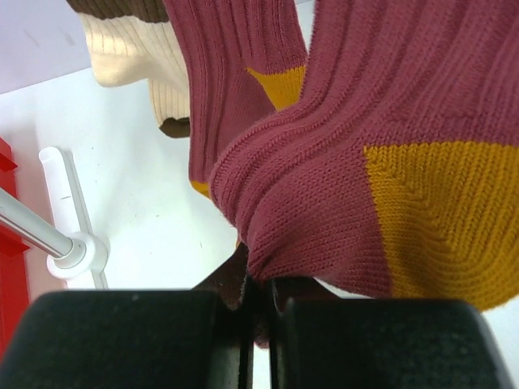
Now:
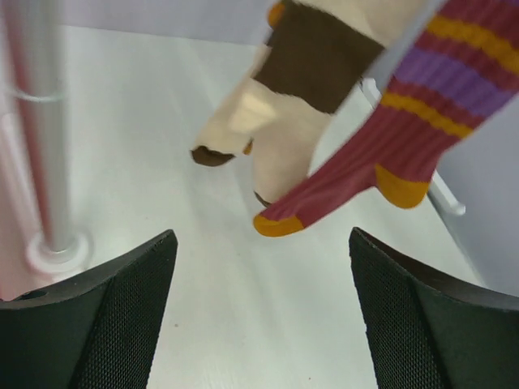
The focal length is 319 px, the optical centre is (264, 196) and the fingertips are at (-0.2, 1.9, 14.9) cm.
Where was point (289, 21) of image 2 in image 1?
out of view
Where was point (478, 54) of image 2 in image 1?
out of view
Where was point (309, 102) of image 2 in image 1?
[140, 18]
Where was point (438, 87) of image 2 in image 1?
out of view
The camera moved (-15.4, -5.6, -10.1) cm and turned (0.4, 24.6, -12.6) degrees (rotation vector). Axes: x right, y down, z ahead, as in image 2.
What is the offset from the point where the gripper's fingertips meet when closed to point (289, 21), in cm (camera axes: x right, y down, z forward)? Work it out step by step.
In image 1: out of view, so can't triangulate
Depth by eye ≈ 20.6 cm
Right of the camera = (x - centre x) · depth / focal length = (289 - 264) · 20.6 / 319 = 1.6 cm
Down from the camera = (y - centre y) · depth / focal length = (21 - 196) · 20.6 / 319 = -11.3 cm
Offset = (right, down, depth) - fingertips = (1.6, -11.3, 20.6) - (-0.2, 1.9, 14.9) = (1.8, -13.2, 5.7) cm
Would closing now pinch that exact spot? no
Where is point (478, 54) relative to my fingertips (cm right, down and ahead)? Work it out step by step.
In image 1: out of view, so can't triangulate
Depth by eye ≈ 18.0 cm
Right of the camera ≈ 12.3 cm
Down from the camera ≈ -8.1 cm
Offset = (right, down, depth) - fingertips = (12.3, -8.1, 18.0) - (-0.2, 1.9, 14.9) = (12.5, -10.0, 3.1) cm
Would closing now pinch that exact spot? no
